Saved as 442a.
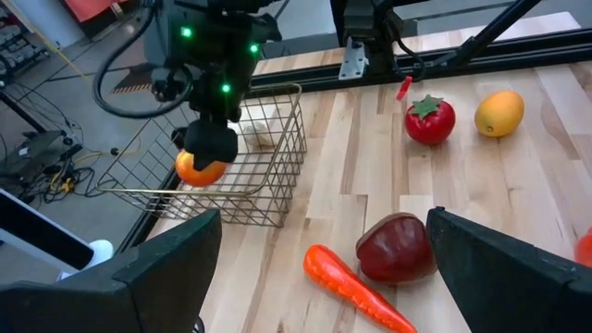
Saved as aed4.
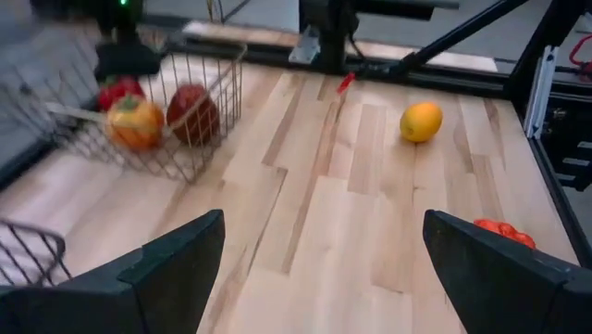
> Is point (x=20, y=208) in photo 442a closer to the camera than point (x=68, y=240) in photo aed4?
no
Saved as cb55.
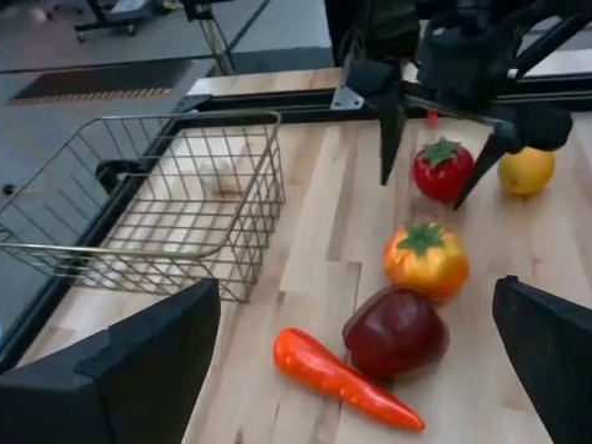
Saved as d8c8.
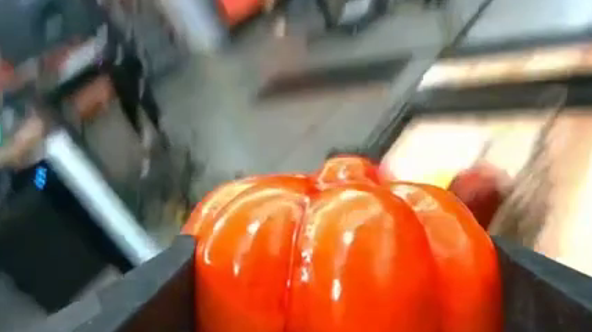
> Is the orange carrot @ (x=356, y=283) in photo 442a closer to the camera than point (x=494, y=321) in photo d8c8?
no
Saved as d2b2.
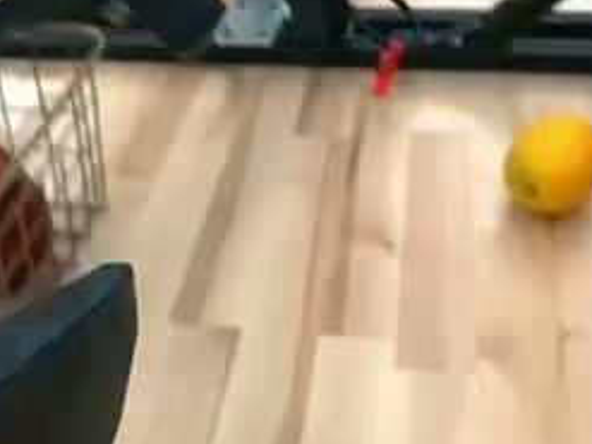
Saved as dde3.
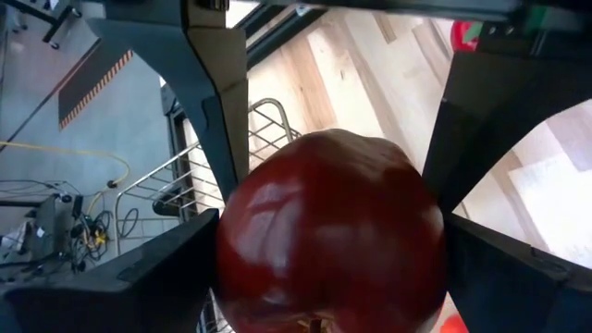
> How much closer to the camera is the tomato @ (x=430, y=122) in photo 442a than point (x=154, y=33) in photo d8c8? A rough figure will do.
502 cm
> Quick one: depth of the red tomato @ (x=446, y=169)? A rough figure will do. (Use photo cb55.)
around 44 cm
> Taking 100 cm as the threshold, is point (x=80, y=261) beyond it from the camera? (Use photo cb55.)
no
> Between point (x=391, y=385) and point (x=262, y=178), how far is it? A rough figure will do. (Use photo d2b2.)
around 19 cm
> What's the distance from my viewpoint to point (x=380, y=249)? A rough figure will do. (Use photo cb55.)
around 45 cm
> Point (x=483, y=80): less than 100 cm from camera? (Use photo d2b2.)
yes
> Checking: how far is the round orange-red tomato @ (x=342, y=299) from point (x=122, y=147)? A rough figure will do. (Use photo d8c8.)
around 391 cm
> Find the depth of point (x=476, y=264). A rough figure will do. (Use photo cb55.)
around 41 cm
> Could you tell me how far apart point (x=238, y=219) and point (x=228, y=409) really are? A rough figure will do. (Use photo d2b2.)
around 14 cm
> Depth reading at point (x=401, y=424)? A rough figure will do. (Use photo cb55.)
around 30 cm
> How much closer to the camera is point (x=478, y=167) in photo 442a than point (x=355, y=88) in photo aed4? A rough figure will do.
18 cm
